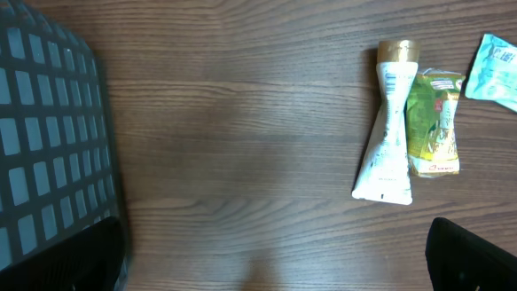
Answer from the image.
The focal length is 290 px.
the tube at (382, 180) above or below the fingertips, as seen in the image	above
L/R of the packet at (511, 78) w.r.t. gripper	right
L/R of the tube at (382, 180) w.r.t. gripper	right
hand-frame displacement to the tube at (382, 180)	right: 14.6 centimetres, down: 15.0 centimetres, forward: 23.9 centimetres
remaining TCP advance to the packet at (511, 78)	30.4 centimetres
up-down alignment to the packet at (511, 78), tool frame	down: 3.1 centimetres
